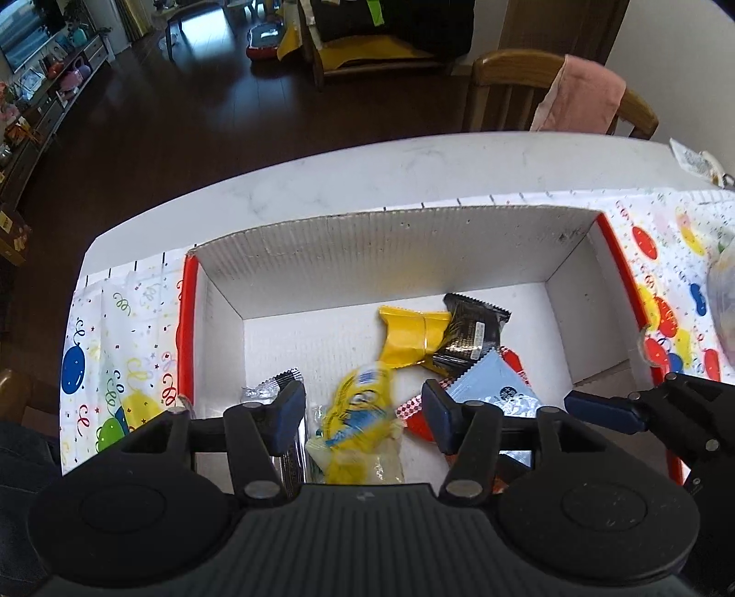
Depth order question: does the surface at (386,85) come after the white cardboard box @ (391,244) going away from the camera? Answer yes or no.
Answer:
yes
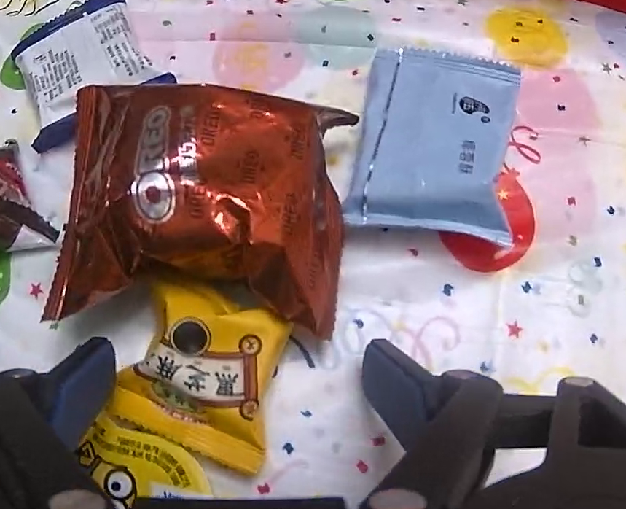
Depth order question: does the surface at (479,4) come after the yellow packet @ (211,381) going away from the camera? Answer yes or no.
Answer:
yes
